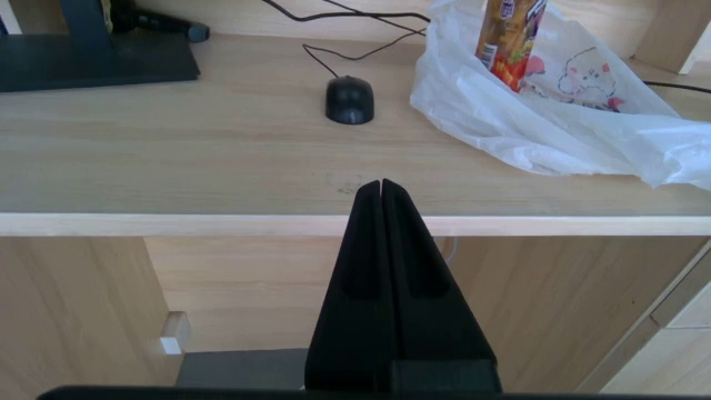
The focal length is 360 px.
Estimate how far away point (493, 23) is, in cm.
39.9
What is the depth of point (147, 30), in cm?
55.5
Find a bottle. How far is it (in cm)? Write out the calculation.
Pixel: (506, 40)
Edges: (481, 31), (532, 46)
Span in pixels = √((532 - 481)² + (46 - 31)²) = 53 px
True span ≈ 6.0 cm
Depth = focal length · true span / span in pixels = 360 · 6.0 / 53 = 40.8 cm
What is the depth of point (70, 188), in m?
0.249
